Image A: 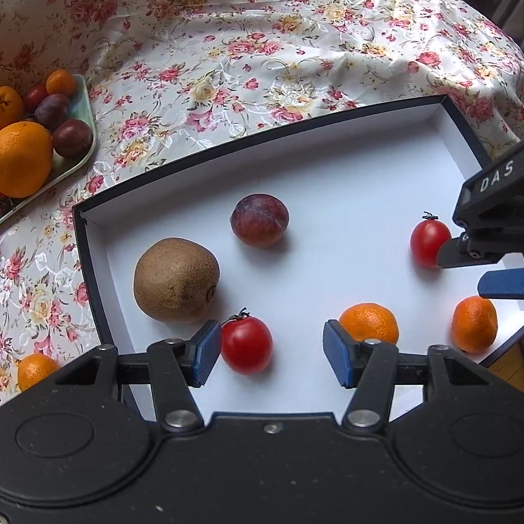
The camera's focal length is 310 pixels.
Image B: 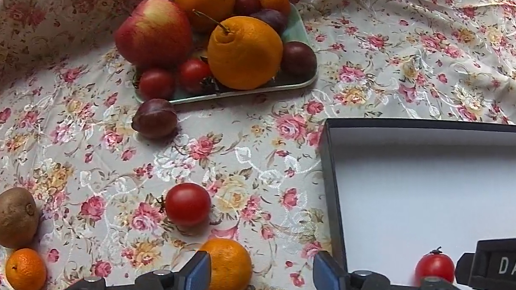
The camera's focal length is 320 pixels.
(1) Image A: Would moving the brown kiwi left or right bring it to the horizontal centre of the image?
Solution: right
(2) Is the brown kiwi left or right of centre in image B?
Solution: left
